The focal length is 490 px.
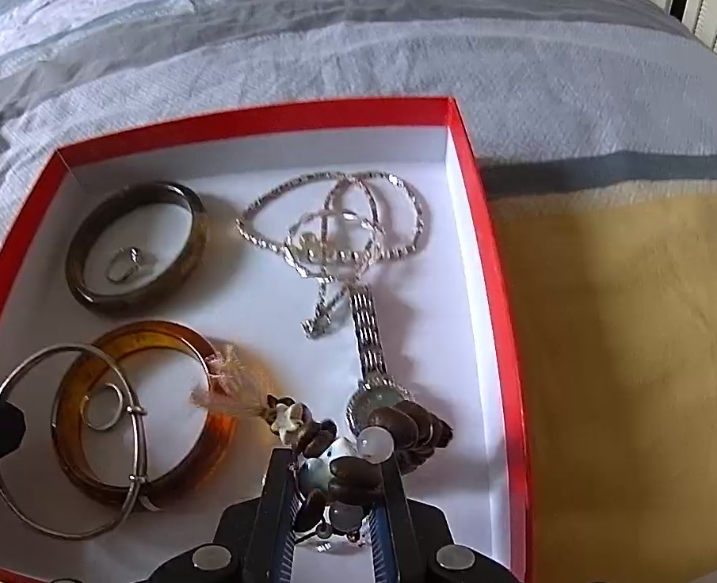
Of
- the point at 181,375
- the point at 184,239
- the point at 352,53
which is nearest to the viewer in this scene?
the point at 181,375

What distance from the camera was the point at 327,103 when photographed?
211mm

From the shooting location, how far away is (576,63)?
0.291 m

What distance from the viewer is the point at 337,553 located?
13.8 centimetres

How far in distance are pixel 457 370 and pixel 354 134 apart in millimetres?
120

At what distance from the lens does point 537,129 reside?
9.62 inches

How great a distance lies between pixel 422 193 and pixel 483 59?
0.449ft

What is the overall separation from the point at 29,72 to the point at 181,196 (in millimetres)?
368

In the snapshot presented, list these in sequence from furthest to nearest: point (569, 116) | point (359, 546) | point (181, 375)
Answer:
point (569, 116), point (181, 375), point (359, 546)

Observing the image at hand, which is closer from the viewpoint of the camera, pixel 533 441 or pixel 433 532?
pixel 433 532

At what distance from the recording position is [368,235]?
0.211m

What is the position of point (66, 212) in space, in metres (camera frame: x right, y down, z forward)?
(-0.152, -0.045, 0.222)

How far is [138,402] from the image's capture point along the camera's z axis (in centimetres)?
16.9

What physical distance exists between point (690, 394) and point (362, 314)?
0.433 feet

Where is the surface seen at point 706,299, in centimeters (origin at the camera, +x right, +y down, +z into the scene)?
(15.1, 0.0, 17.3)

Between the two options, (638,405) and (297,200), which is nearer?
(638,405)

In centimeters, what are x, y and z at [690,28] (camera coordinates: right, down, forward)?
(91.8, -75.3, 97.4)

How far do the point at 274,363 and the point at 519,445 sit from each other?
0.095 m

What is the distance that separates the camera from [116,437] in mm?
163

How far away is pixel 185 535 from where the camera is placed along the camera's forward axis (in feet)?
0.467

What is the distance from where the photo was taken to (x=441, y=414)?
163mm

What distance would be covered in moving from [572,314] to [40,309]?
23.5 centimetres

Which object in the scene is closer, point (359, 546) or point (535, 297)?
point (359, 546)
